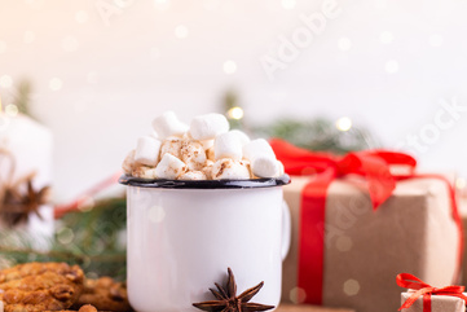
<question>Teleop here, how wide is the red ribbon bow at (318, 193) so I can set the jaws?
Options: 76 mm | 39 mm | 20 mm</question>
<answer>76 mm</answer>
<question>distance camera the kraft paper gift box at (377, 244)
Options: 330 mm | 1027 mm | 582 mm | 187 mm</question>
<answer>582 mm</answer>
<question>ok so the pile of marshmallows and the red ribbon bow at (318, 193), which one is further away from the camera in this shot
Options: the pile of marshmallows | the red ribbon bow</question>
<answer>the red ribbon bow</answer>
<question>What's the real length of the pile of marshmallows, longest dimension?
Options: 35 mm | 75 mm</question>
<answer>75 mm</answer>
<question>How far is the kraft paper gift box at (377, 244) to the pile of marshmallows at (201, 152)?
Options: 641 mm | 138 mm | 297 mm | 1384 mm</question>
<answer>138 mm</answer>
